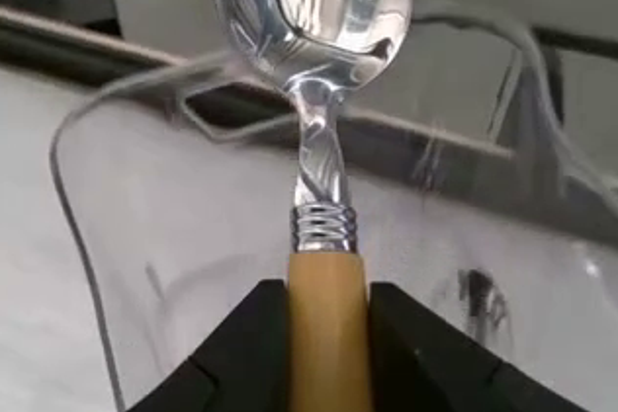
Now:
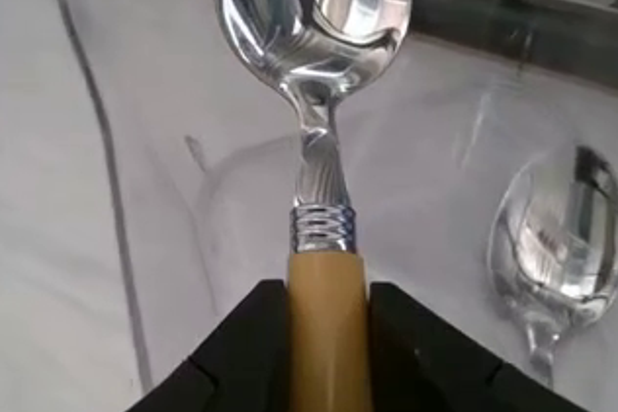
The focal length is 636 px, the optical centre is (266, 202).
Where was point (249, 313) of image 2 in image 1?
on the gripper
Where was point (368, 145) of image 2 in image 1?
hidden
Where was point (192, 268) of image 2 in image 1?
[152, 381]
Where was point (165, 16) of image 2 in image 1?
[117, 144]
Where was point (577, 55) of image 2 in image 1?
[469, 187]
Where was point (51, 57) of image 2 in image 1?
[11, 181]
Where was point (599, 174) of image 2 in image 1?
[489, 292]
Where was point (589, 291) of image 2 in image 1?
hidden
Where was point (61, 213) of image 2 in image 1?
[27, 332]
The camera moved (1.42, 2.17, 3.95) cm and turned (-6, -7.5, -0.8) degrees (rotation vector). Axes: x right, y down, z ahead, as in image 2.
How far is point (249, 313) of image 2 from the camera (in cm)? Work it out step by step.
In image 1: it moves with the camera, so can't triangulate
Depth ≈ 9.1 cm
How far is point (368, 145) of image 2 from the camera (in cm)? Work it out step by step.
In image 1: hidden, so can't triangulate
Depth ≈ 25.1 cm
